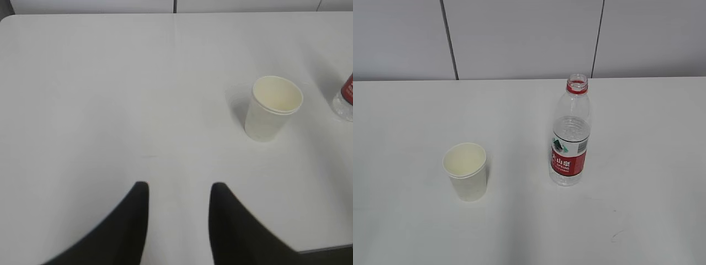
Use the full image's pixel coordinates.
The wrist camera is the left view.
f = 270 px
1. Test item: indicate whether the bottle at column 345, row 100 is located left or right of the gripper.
Right, no doubt.
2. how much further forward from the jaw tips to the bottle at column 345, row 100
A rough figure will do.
334 mm forward.
